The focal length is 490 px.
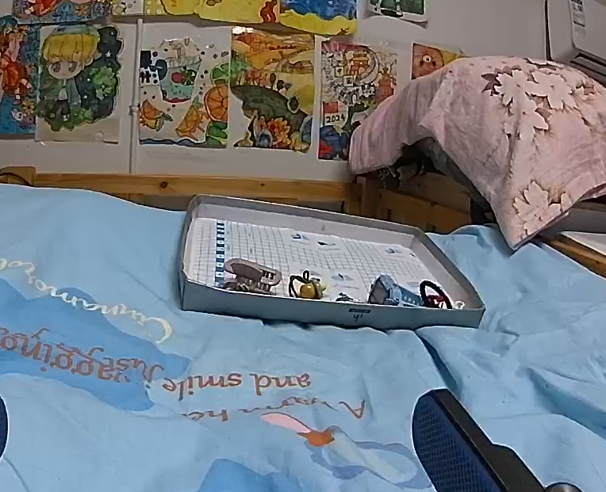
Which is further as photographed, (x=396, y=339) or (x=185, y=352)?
(x=396, y=339)

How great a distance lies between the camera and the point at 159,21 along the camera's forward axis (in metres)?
1.282

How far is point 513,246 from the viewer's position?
2.366ft

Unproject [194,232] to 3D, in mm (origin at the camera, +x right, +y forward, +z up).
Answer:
(-144, 642, 18)

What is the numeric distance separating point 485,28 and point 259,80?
86.7 centimetres

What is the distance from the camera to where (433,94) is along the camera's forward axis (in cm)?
96.7

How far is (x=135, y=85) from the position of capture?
130.7cm

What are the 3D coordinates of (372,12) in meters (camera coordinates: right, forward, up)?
(0.249, 1.443, 0.745)

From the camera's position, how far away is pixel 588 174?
2.642 feet

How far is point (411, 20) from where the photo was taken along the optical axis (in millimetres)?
1482

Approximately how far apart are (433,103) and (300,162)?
1.990 ft

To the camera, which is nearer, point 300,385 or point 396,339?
point 300,385

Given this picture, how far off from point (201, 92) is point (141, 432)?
49.45 inches

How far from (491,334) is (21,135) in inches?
52.67

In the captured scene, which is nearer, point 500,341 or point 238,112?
point 500,341

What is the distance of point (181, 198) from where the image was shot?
1.364 metres

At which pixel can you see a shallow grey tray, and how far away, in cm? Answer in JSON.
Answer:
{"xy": [242, 300], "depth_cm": 48.4}

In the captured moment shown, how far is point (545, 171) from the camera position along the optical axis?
2.508 feet
